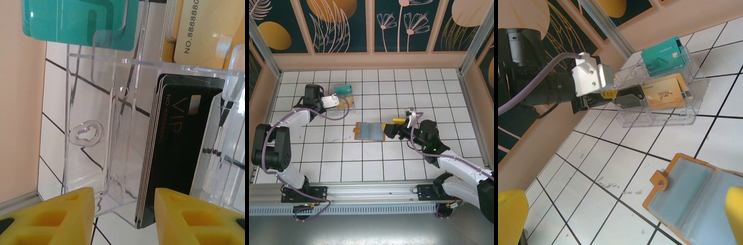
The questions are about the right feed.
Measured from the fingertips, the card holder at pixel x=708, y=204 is 194 mm away.
